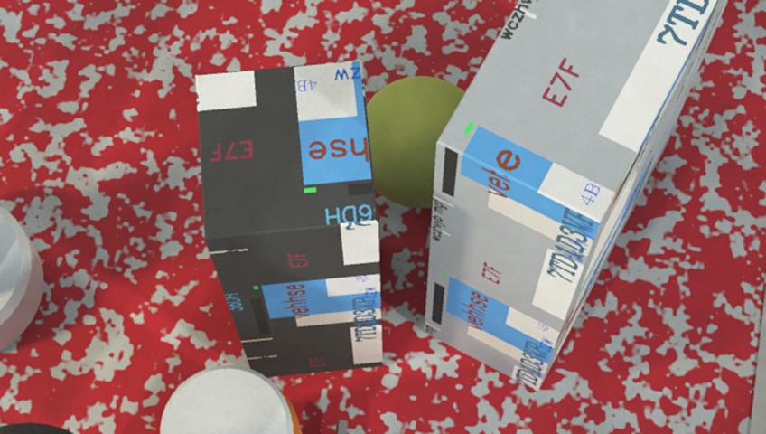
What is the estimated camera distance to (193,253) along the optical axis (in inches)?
29.64

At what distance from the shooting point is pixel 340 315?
0.64m

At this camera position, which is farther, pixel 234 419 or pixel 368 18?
pixel 368 18

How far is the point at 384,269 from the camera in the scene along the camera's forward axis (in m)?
0.75

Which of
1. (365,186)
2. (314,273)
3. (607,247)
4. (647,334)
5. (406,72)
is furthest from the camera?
(406,72)

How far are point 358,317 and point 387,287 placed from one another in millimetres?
97

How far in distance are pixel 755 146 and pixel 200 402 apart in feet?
1.10

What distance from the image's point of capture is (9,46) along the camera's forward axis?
0.80m

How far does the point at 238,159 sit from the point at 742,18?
0.36m

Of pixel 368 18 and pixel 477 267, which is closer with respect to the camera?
pixel 477 267

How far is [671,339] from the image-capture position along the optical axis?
0.73 m

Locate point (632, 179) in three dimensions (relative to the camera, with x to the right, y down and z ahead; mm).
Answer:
(100, -15, 587)

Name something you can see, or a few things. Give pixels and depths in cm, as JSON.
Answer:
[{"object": "box", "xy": [552, 168], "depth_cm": 51.3}]

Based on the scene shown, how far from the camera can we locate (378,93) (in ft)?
2.39

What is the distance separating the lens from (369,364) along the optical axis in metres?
0.72

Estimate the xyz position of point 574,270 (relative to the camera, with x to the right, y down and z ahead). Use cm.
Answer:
(7.3, 2.0, 55.7)

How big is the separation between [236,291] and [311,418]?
0.14m

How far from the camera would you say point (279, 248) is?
0.56 metres
